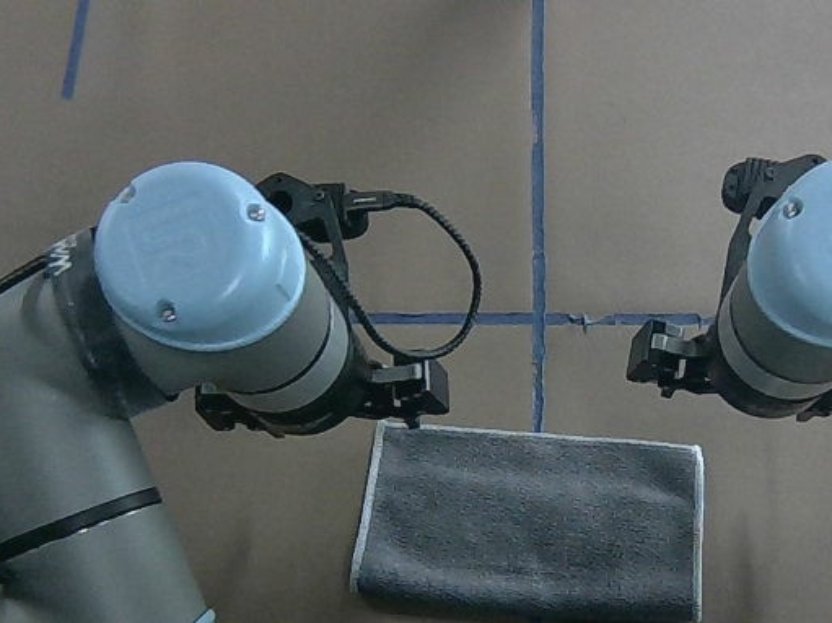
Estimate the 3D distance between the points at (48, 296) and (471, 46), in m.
0.600
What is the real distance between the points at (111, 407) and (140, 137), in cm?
53.3
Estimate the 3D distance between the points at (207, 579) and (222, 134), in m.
0.385
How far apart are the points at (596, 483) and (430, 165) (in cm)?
31.1
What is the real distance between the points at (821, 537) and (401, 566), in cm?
30.6
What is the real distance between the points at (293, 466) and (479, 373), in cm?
15.7
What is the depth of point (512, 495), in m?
0.833
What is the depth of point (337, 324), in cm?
58.9
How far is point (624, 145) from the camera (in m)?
0.960
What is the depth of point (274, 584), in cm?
82.1
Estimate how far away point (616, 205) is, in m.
0.935
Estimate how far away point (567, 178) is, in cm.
94.2
